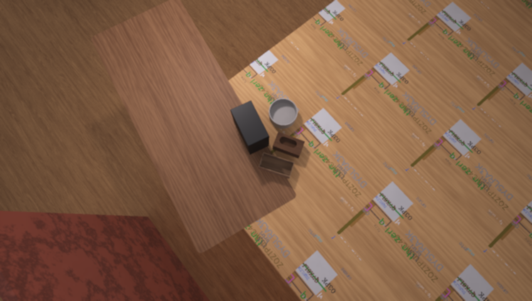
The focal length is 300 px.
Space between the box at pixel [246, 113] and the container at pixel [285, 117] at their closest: 3.2 cm
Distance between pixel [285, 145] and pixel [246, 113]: 12.8 cm
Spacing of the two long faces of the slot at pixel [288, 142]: 2.0 cm
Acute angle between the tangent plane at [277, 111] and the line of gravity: 90 degrees
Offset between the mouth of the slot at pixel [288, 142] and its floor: 1.5 cm
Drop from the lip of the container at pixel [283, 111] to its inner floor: 2.4 cm
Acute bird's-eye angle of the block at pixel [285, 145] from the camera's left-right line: 21 degrees
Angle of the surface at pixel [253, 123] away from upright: 90 degrees
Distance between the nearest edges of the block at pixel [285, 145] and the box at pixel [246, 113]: 1.1 cm
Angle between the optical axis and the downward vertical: 13 degrees
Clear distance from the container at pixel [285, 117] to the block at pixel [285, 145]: 1.9 cm
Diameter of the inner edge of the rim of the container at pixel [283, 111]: 6.9 cm
